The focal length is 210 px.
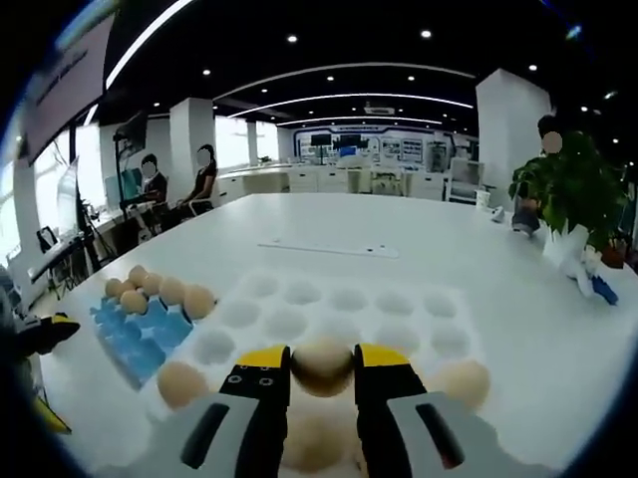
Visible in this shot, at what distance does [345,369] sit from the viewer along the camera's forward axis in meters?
0.095

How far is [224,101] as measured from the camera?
156.51 inches

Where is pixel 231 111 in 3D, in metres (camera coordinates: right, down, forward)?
(-2.576, -3.887, 4.662)

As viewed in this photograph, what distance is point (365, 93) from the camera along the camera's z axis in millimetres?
3974

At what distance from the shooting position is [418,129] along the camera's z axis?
17.538 feet

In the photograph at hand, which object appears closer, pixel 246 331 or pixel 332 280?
pixel 246 331

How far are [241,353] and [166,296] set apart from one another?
141 millimetres

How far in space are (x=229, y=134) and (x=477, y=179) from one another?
596.2 cm

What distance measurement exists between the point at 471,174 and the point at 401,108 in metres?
4.474

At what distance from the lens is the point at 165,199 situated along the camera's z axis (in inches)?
81.06

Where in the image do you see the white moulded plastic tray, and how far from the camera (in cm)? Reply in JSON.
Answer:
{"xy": [349, 299], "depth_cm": 23.0}

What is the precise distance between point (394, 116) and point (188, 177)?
587.9 centimetres

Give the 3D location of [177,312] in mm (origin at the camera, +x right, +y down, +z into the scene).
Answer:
(-172, 77, 199)

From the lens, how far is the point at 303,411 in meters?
0.112

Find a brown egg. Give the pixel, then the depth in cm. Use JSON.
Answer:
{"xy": [322, 365], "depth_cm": 9.4}

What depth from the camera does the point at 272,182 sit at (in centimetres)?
355.3

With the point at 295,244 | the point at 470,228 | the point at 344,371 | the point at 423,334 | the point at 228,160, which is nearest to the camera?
the point at 344,371

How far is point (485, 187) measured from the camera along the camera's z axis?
2.077 meters

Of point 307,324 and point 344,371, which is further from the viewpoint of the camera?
point 307,324
